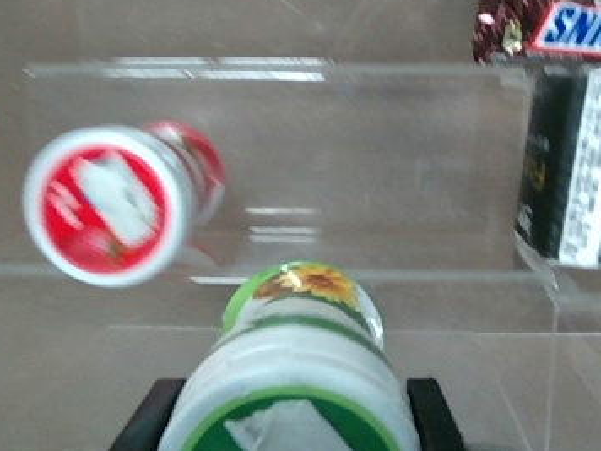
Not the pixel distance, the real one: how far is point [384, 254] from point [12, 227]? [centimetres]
22.9 centimetres or so.
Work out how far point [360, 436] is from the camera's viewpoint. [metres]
0.125 metres or so.
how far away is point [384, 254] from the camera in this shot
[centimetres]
The depth is 39.3 centimetres.
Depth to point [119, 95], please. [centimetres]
About 39.0 centimetres.
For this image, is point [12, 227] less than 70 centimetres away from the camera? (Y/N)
Y.
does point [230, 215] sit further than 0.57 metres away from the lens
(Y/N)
N.
